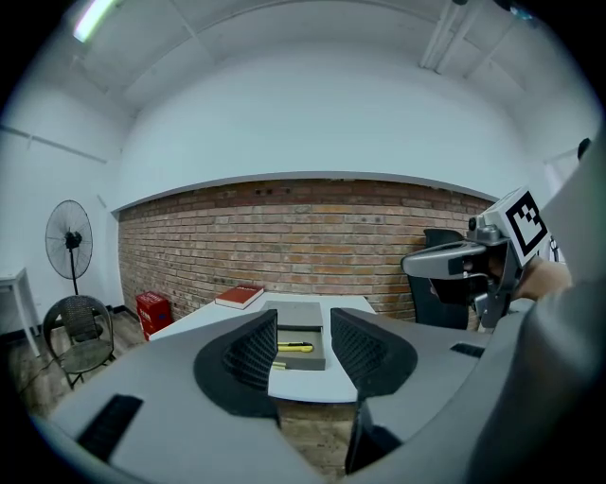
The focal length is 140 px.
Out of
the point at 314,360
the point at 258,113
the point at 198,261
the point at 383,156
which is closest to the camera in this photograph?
the point at 314,360

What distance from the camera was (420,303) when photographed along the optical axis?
0.573 meters

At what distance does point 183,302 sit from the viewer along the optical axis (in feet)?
3.002

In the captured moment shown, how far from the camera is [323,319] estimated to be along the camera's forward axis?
544 mm

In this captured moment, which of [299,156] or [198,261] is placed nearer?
[299,156]

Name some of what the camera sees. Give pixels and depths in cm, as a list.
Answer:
- yellow utility knife (294,347): 35.7 cm

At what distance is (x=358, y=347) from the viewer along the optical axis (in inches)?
2.68

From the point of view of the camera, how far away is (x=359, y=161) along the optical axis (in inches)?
24.95

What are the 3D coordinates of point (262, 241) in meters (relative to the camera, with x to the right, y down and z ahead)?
(-0.247, -0.001, 0.835)

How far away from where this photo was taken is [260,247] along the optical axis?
2.742 feet

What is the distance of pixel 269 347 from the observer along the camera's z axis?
0.079 metres

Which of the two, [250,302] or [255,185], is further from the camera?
[255,185]

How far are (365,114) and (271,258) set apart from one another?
3.314 feet

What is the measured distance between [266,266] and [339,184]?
2.112 ft

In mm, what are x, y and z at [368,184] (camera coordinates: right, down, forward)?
(379, -334, 764)

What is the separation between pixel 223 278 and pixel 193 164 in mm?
794

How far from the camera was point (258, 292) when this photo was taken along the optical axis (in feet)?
2.452

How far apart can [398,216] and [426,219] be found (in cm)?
20.7
